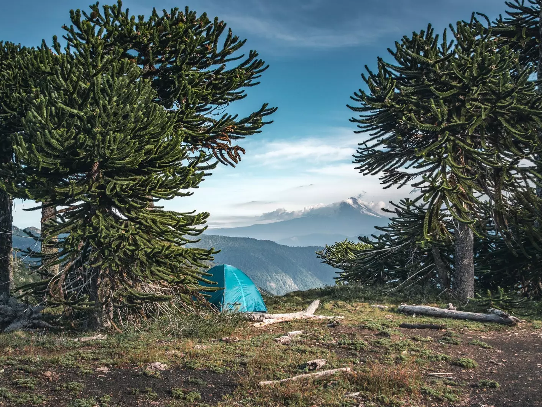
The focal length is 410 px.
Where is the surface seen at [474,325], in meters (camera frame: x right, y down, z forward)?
(5.47, 3.28, 10.75)

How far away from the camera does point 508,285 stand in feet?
51.6

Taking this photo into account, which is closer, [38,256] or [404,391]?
[404,391]

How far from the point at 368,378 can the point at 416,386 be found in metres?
0.73

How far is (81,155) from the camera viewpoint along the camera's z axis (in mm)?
10024

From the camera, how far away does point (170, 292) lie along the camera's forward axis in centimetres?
1205

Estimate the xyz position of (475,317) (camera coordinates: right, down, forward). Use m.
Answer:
(5.86, 3.28, 11.47)

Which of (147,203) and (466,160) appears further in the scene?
(466,160)

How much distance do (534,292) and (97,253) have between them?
15.0 metres

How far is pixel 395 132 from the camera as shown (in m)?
14.0

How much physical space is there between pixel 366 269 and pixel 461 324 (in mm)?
7436

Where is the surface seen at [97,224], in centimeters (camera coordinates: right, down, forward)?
(-432, 53, 1021)

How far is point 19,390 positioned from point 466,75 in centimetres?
1340

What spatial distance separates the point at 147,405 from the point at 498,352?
709 cm

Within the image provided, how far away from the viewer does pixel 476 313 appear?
38.3 ft

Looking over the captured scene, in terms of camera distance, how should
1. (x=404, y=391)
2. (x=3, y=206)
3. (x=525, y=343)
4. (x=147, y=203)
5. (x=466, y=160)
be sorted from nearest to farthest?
1. (x=404, y=391)
2. (x=525, y=343)
3. (x=147, y=203)
4. (x=466, y=160)
5. (x=3, y=206)

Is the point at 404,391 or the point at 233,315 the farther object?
the point at 233,315

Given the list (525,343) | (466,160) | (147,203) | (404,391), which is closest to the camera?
(404,391)

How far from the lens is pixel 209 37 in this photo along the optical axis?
551 inches

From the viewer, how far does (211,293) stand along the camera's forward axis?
48.5 feet

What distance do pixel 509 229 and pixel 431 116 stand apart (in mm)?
4872

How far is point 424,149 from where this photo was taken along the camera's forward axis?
488 inches

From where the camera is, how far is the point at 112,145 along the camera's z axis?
9.97m
